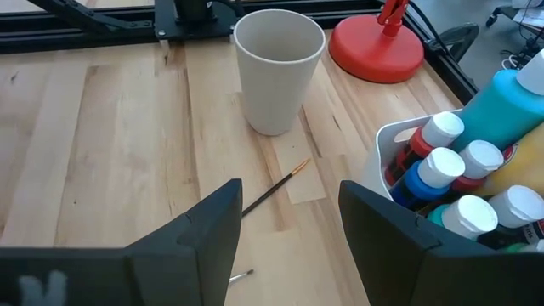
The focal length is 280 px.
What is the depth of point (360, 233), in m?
0.087
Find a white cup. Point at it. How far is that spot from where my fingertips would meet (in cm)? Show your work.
Where the fingertips would meet: pixel (296, 201), depth ≈ 10.9 cm
White cup: pixel (276, 68), depth ≈ 24.2 cm
Ahead = object depth − fingertip depth = 24.2 − 10.9 = 13.3 cm
Right of the fingertips ≈ -0.4 cm
Down from the fingertips ≈ -9.4 cm
Distance = √(ahead² + right² + down²) = √(13.3² + (-0.4)² + (-9.4)²) = 16.3 cm
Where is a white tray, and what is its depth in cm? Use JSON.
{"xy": [386, 144], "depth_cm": 27.9}
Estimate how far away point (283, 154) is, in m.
0.330
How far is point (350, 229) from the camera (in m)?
0.095
